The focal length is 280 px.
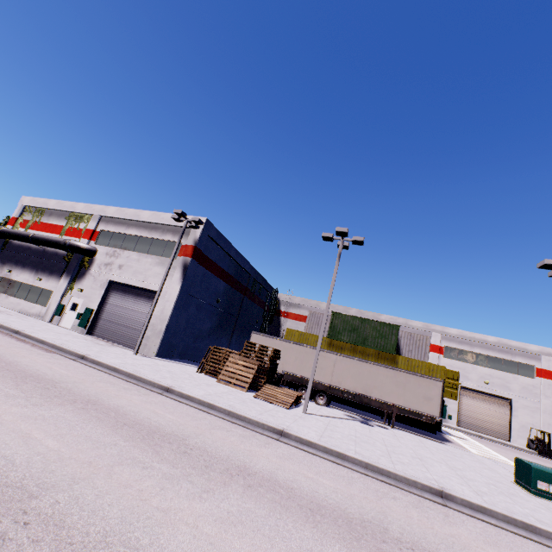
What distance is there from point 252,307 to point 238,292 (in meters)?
4.83

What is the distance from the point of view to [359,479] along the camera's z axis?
25.8 feet

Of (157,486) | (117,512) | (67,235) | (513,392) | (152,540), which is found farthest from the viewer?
(513,392)

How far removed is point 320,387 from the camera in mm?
19109

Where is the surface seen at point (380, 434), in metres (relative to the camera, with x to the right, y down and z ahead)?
(5.37, 8.10, 14.13)

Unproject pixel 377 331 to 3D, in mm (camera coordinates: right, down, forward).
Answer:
(9639, 5291, 26250)

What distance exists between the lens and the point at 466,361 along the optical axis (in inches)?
1296

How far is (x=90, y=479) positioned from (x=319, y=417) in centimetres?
1129

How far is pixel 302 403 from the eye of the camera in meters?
17.0

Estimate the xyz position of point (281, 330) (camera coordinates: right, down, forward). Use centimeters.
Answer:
(81, 787, 3966)

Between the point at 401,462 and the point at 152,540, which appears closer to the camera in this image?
the point at 152,540

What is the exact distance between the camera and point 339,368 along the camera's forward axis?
22.0 m

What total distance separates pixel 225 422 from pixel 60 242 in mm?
23134

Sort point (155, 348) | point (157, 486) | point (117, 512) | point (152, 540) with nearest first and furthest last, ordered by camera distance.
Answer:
point (152, 540) → point (117, 512) → point (157, 486) → point (155, 348)

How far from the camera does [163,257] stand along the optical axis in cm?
2191

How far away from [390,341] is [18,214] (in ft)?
129

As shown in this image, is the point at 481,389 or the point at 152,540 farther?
the point at 481,389

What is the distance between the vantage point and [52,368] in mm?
10359

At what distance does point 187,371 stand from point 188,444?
10448mm

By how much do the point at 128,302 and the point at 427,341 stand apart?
90.1 feet

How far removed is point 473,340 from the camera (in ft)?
109

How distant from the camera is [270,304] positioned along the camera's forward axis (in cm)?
3997

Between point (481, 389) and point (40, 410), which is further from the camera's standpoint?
point (481, 389)
